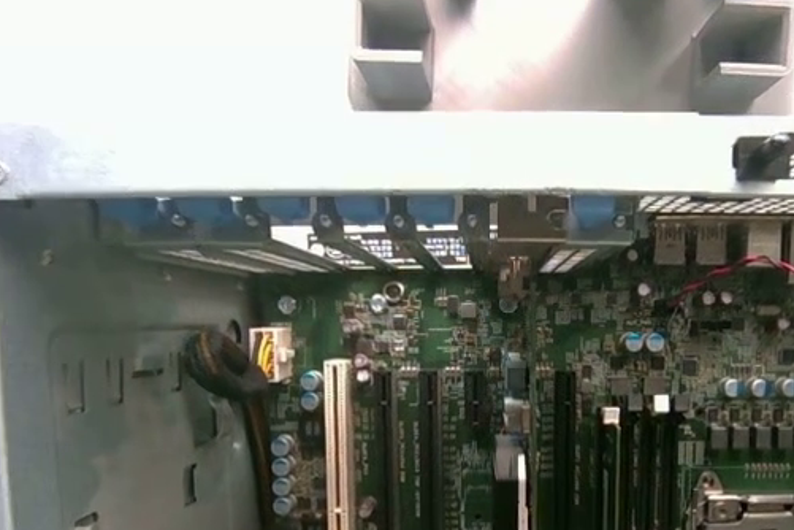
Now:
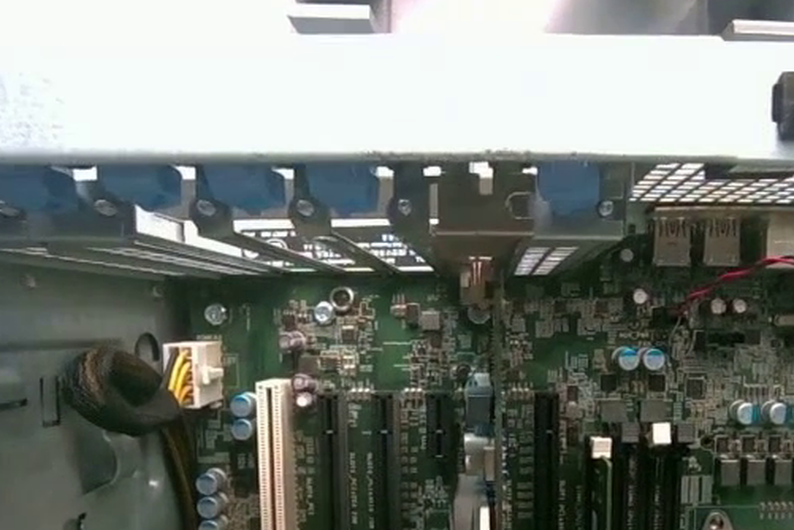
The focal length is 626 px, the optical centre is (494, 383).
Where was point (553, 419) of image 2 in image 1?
[571, 393]
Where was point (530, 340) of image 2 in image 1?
[550, 326]
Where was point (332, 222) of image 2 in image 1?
[417, 231]
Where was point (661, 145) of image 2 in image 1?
[655, 184]
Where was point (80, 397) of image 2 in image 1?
[198, 368]
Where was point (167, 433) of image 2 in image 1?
[248, 404]
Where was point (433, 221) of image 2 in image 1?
[493, 231]
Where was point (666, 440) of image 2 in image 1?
[665, 409]
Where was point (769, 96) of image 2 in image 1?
[730, 151]
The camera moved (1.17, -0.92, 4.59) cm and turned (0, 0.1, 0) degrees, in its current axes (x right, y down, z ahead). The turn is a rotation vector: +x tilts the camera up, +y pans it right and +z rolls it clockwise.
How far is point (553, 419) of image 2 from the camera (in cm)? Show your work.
Same point in image 1: (571, 393)
Lens distortion: small
Without the rotation = (571, 393) rotated by (0, -0.1, 0) degrees = (570, 393)
Parallax in y = 393 - 419 = -26 px
Pixels from centre = 393 - 383 = 10 px
Depth = (focal length × move down - pixels from centre × move ahead) / parallax = (626 × (-0.92) - 10 × 4.59) / (-26) = (-575.92 - 45.9) / (-26) = -621.82 / (-26) = 23.9 cm
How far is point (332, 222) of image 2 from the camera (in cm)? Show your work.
Same point in image 1: (417, 231)
Lens distortion: small
Without the rotation = (417, 231) rotated by (0, -0.1, 0) degrees = (416, 231)
Parallax in x = 416 - 332 = 84 px
Pixels from centre = 416 - 494 = -78 px
Depth = (focal length × move right - pixels from centre × move ahead) / parallax = (626 × 1.17 - (-78) × 4.59) / 84 = (732.42 - (-358.02)) / 84 = 1090.44 / 84 = 13.0 cm
